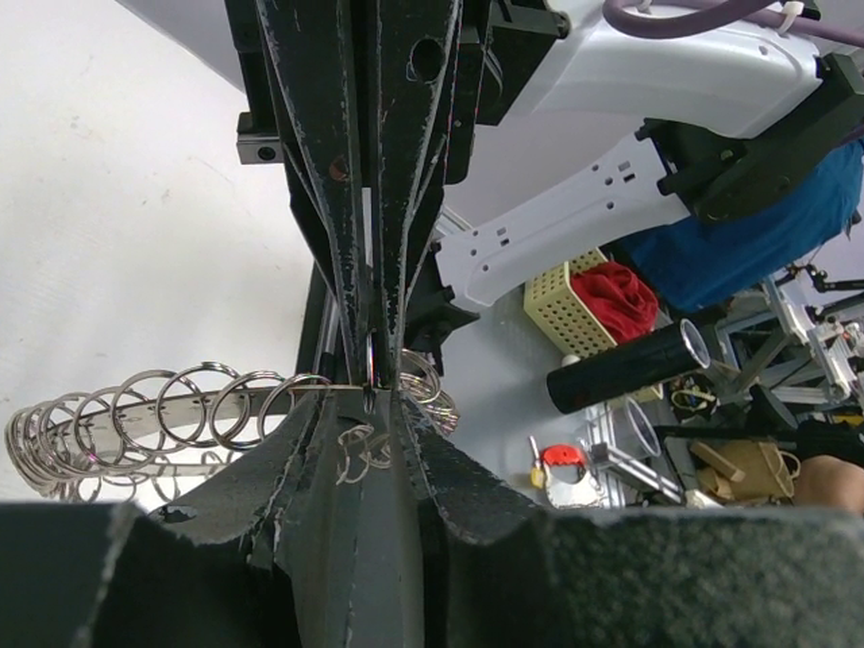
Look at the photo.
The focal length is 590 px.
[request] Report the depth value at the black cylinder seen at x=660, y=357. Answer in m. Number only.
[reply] 0.768
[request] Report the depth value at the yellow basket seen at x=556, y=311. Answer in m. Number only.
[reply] 0.887
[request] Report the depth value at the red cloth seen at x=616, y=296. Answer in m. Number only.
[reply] 0.989
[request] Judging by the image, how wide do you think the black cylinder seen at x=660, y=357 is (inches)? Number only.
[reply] 2.5
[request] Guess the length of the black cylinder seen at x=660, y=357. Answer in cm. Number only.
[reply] 21.5
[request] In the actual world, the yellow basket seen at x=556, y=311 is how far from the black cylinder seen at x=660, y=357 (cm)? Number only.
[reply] 16.8
